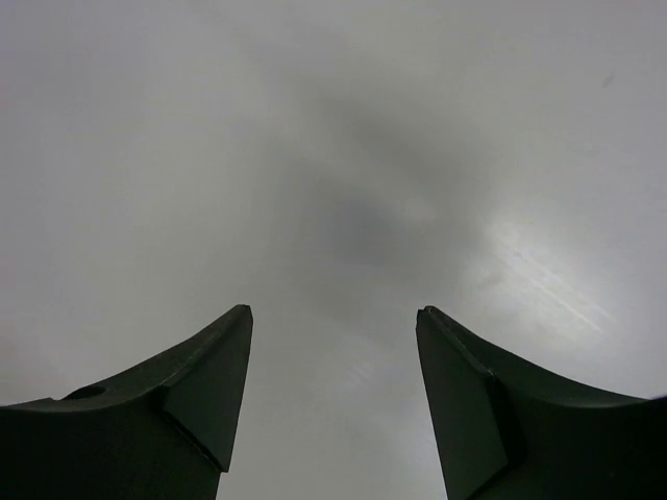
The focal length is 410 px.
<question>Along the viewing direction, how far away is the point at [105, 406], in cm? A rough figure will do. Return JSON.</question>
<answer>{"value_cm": 6}</answer>
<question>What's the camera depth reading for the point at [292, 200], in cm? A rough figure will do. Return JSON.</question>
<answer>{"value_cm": 31}</answer>
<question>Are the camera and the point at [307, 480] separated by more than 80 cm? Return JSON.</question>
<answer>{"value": false}</answer>
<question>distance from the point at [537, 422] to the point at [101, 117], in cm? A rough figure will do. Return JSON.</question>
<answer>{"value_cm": 39}</answer>
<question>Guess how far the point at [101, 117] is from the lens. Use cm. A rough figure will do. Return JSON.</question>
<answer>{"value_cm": 34}</answer>
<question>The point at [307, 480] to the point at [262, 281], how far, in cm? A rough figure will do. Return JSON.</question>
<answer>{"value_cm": 17}</answer>
